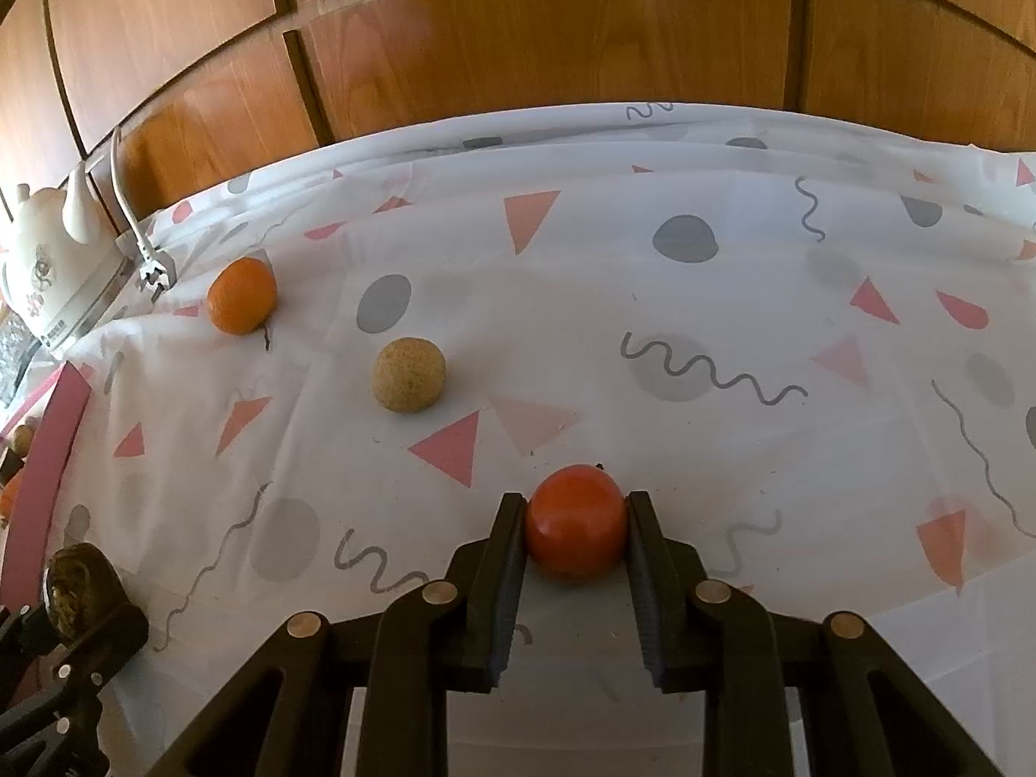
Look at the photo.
Operator: Width across the tomato at pixel column 577, row 517, please. Give it in centimetres. Use a full sentence.
Robot: The real-world width of the tomato at pixel column 577, row 517 is close to 2.4 centimeters.
Operator: What's farther from the viewpoint: the small yellow fruit at pixel column 409, row 368 or the tomato at pixel column 577, row 517? Use a full sentence.
Robot: In terms of distance to the camera, between the small yellow fruit at pixel column 409, row 368 and the tomato at pixel column 577, row 517 the larger belongs to the small yellow fruit.
Operator: Between the small yellow fruit at pixel column 409, row 368 and the tomato at pixel column 577, row 517, how far is it in centimetres? Use a full sentence.
Robot: The direct distance between the tomato at pixel column 577, row 517 and the small yellow fruit at pixel column 409, row 368 works out to 7.7 centimeters.
